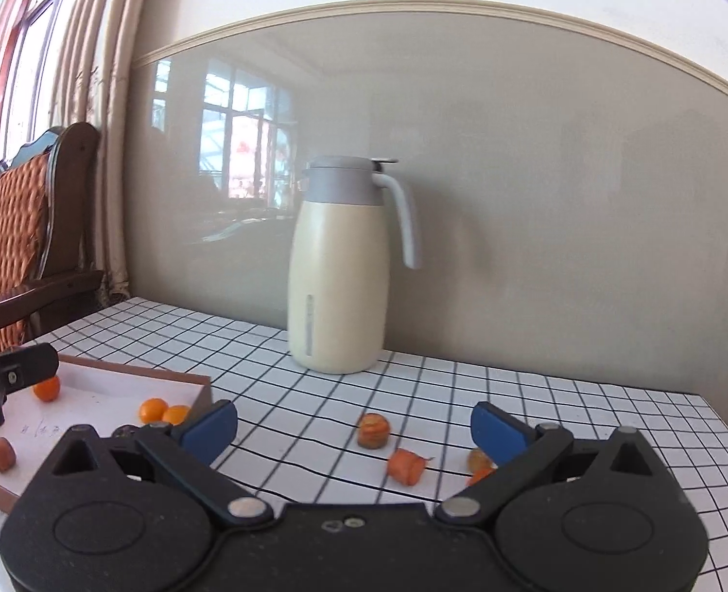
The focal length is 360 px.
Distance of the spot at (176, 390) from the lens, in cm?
About 34.6 cm.

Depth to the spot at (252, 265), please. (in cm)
About 64.0 cm.

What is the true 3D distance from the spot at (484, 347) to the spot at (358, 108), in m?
About 0.428 m.

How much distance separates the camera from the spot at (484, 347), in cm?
About 55.2 cm.

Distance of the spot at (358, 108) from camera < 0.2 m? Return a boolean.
False

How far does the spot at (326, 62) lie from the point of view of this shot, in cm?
About 51.5 cm.

